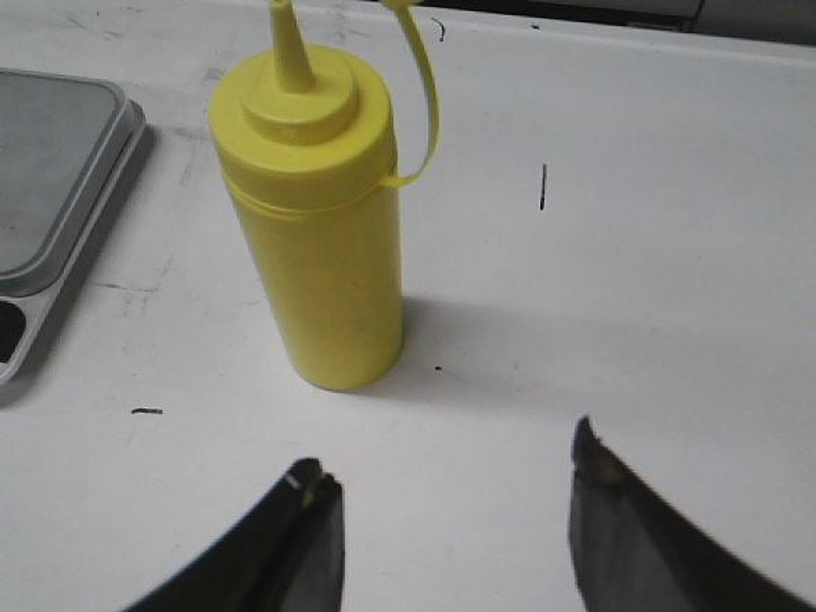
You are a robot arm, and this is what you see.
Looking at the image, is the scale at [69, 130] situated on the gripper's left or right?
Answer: left
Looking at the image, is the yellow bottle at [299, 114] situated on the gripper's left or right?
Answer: left
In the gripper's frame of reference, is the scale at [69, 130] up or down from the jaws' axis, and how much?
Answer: 3.3 cm up
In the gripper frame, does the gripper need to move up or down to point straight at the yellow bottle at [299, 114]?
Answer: up
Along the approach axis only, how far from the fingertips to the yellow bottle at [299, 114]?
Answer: 12.5 cm
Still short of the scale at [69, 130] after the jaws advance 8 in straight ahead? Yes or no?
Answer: yes
